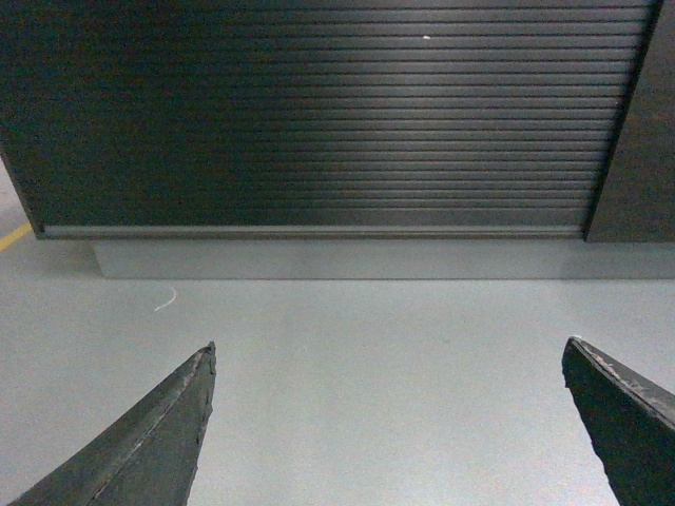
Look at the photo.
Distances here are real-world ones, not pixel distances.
Estimate the distance that separates the spot at (503, 94) and the spot at (109, 459). ~90.7 cm.
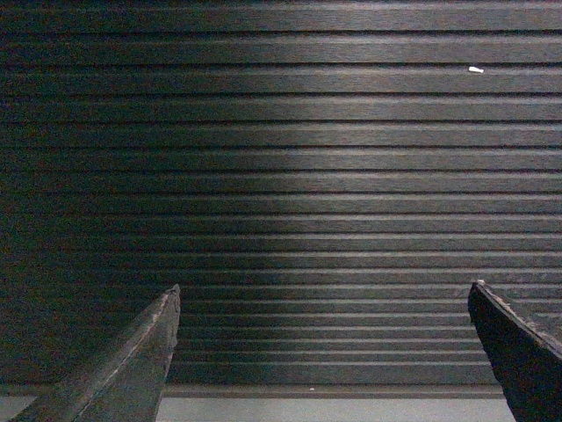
Estimate the distance that separates the spot at (338, 237) and the spot at (168, 265). ~19.0 cm.
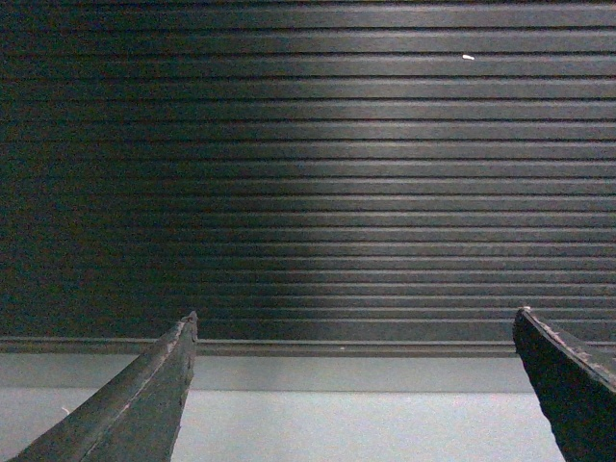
Estimate the distance that separates the spot at (573, 297) and the spot at (189, 177). ~54.8 cm.
